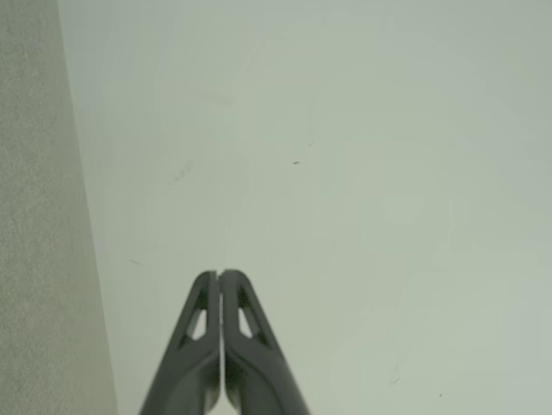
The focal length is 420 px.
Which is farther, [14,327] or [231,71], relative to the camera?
[231,71]

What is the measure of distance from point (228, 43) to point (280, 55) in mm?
65

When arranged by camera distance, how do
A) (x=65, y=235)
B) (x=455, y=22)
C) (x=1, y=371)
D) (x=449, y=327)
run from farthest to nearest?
(x=449, y=327), (x=455, y=22), (x=65, y=235), (x=1, y=371)

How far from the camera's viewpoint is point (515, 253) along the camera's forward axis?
60.8cm

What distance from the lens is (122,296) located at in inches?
25.75

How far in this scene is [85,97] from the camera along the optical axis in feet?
1.754

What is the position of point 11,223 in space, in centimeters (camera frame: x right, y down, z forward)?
(-13.4, 0.8, 19.6)

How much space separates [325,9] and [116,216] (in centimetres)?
39.2

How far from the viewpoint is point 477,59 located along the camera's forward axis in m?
0.518

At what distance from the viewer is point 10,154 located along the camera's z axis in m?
0.194

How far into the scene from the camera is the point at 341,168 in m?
0.566

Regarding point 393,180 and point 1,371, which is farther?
point 393,180

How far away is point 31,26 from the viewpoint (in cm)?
21.4

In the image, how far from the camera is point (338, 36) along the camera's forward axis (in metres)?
0.515

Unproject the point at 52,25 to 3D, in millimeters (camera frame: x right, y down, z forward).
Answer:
(-139, -114, 245)

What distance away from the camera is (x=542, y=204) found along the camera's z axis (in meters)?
0.583

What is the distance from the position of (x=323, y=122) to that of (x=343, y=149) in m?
0.043

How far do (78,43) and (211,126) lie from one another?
0.197 meters

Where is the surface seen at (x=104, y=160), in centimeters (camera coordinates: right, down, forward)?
(-24.5, -6.9, 57.8)

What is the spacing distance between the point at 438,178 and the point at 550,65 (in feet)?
0.552

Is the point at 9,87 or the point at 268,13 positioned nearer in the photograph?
the point at 9,87

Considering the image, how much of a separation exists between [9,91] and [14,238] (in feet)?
0.243

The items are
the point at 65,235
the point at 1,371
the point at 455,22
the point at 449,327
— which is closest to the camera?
the point at 1,371
